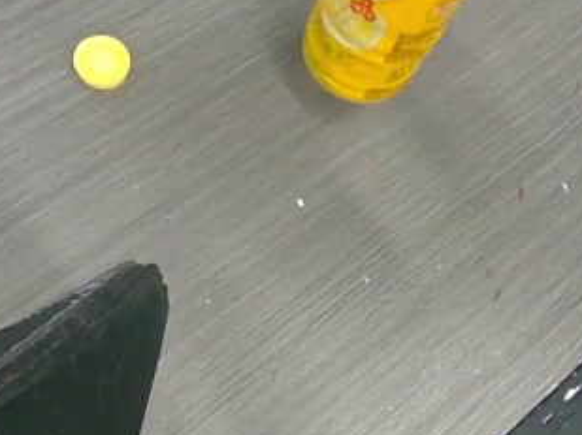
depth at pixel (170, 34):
46.8 centimeters
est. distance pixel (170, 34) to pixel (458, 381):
27.8 centimeters
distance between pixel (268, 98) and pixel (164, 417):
19.7 centimeters
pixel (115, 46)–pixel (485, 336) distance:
28.6 centimeters
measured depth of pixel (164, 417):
41.9 centimeters
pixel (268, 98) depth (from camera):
46.9 centimeters
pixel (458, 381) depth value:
45.0 centimeters
